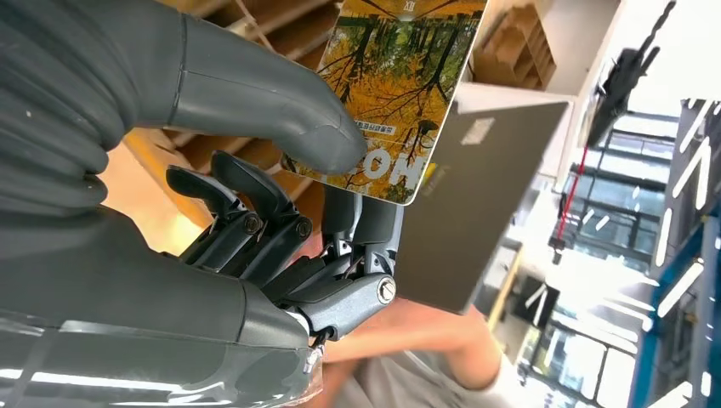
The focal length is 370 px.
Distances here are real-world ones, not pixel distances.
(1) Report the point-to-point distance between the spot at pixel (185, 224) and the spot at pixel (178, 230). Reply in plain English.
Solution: Straight line: 0.8 cm.
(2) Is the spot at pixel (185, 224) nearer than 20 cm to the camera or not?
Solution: nope
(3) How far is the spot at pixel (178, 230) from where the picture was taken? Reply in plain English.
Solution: It's roughly 33.5 cm from the lens.
